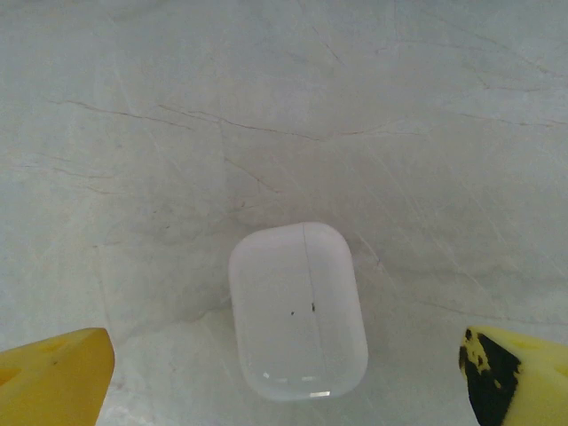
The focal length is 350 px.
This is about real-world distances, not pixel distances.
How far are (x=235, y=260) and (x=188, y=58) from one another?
0.096 m

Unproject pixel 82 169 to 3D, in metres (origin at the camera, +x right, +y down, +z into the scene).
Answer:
(-0.088, -0.020, 0.155)

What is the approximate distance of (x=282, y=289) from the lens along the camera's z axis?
12.1cm

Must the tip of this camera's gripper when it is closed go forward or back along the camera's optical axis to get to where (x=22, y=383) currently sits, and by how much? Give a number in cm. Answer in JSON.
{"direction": "back", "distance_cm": 2.8}

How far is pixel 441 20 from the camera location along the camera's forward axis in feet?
0.473

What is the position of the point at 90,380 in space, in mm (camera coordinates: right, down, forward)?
(-46, 41, 85)

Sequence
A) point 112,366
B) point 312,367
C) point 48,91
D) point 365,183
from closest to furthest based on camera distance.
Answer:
point 112,366, point 312,367, point 365,183, point 48,91

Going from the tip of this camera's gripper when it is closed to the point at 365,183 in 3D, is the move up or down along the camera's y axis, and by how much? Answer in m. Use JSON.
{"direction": "up", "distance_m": 0.047}

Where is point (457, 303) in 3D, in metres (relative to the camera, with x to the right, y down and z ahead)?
(0.066, 0.033, 0.129)

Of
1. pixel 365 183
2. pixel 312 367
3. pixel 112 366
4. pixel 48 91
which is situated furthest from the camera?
pixel 48 91

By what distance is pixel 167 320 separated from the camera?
0.141 m

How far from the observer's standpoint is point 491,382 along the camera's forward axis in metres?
0.081

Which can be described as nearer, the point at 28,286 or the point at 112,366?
the point at 112,366

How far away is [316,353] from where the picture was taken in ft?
0.385

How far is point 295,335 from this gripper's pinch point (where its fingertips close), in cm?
2.7

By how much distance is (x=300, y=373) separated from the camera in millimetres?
117

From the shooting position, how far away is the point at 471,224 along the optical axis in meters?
0.132

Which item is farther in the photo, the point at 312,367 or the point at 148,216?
the point at 148,216

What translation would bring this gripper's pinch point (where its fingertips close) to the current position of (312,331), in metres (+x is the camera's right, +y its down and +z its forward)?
(0.010, 0.005, 0.025)

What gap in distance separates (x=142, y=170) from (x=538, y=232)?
160 millimetres

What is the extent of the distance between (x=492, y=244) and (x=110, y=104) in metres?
0.171

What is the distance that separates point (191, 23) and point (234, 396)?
0.161m

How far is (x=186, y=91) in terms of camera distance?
154mm

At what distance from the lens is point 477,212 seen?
0.132 m

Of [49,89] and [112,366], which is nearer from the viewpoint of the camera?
[112,366]

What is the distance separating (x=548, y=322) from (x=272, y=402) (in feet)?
0.345

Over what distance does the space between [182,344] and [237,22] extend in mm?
141
